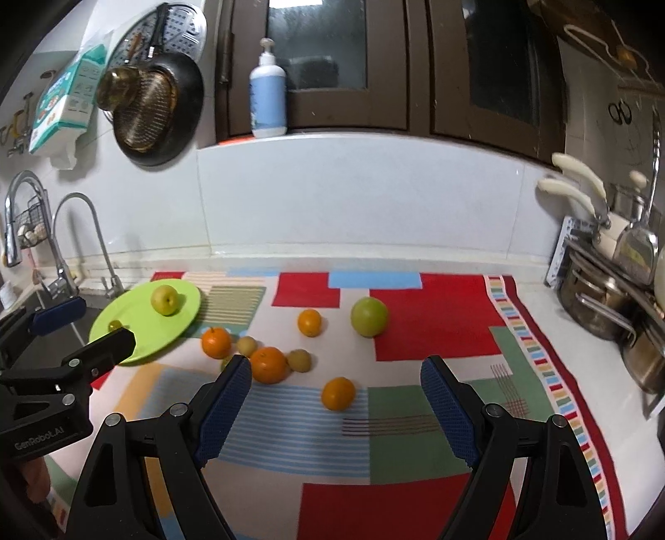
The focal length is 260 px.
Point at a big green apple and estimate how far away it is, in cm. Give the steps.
Position in the image: (369, 316)
Edges: (355, 302), (383, 331)
Span in pixels = √((383 − 355)² + (331 − 302)²) = 40 px
Physical span ≈ 5.0 cm
Distance from the camera = focal length × physical span ÷ span in pixels = 260 × 5.0 ÷ 40 = 32.5 cm
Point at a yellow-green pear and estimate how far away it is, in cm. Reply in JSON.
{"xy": [165, 300], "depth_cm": 33.1}
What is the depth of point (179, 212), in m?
0.41
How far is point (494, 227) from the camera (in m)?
0.41
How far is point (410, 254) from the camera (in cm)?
43.4
